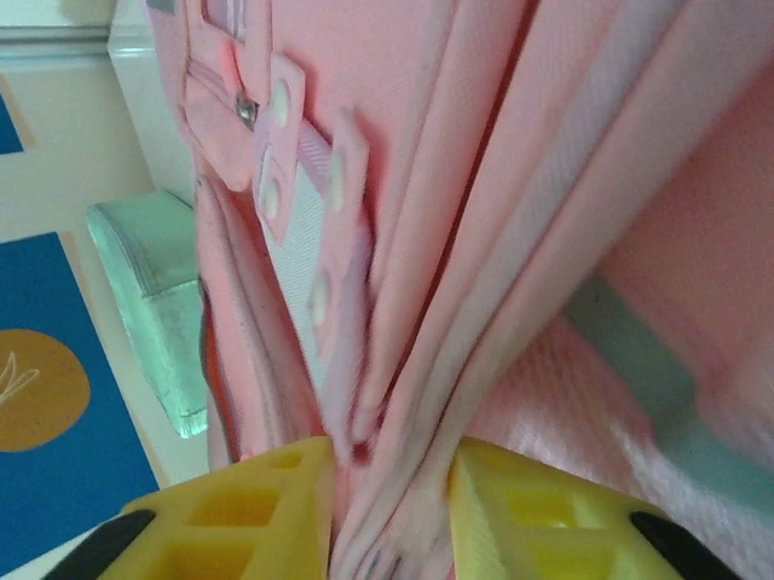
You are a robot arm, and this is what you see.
[INFO] the pink bag at 461,190 height off gripper centerline, wrist view (inches): up: 2.2
[INFO] the pink bag at 461,190 sideways distance from gripper (inches): right: 0.4
